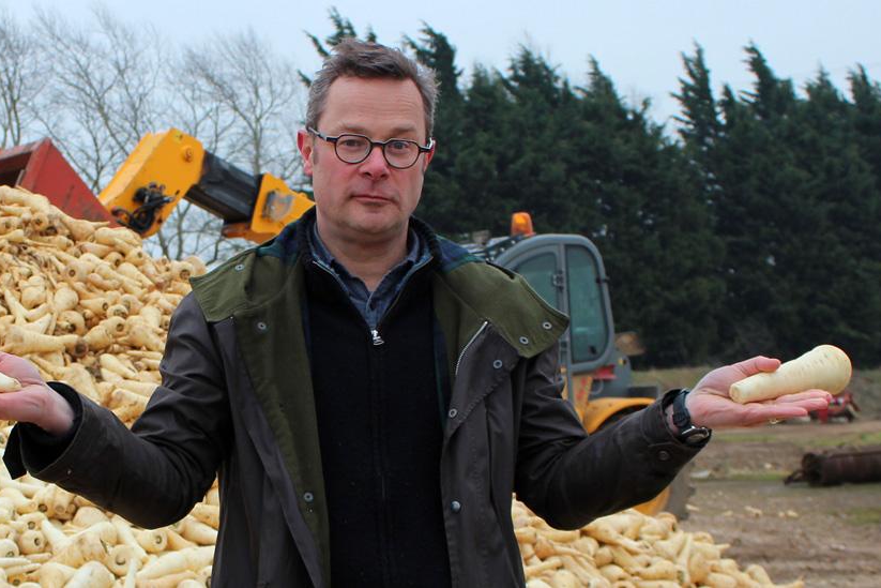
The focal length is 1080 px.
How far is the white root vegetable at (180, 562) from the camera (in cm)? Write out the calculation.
Endpoints: (137, 572), (213, 556)
Real span ≈ 30.4 cm
Span in pixels = √((213 − 137)² + (572 − 556)²) = 78 px
Depth = focal length × real span ÷ span in pixels = 1080 × 30.4 ÷ 78 = 420.9 cm
